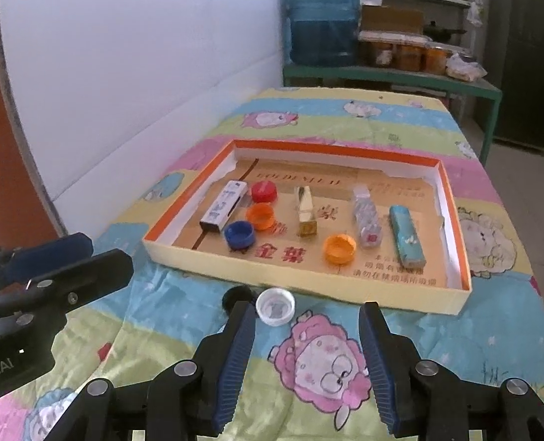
Is the point at x=58, y=303 nearer to the camera than the orange-rimmed cardboard tray at x=295, y=277, or the other way round? Tell me briefly.
Answer: The point at x=58, y=303 is the nearer one.
What's the distance to the point at x=106, y=279 from the camera position (millimetres)? Tell me briefly.
Answer: Somewhere near 125 millimetres.
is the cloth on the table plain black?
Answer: no, it's pastel with cartoon patterns
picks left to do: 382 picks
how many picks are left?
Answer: 382 picks
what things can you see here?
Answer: there's a shallow cardboard tray holding small round objects, bottles and a remote-like item, plus two round things on a patterned cloth, black gripper parts and a green table behind.
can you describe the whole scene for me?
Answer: a shallow cardboard tray with an orange-red rim sits on a colourful pastel cloth, with several small items inside it and two round ones just in front. black gripper parts reach in from the bottom and left. behind it there's a white panel and a green table with containers on it.
I want to know how far the point at x=134, y=410 is from the camera. [millimetres] Tell me briefly.
Answer: 66 millimetres from the camera.
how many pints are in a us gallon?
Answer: there are 8 us pints in a us gallon.
